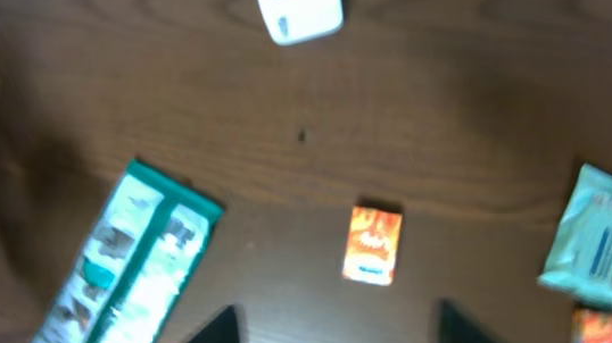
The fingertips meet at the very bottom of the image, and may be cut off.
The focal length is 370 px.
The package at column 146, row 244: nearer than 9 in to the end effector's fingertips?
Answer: no
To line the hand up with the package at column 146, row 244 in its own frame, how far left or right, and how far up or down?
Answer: left: 8.6 in, down: 6.2 in
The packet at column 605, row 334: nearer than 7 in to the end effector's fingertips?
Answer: no
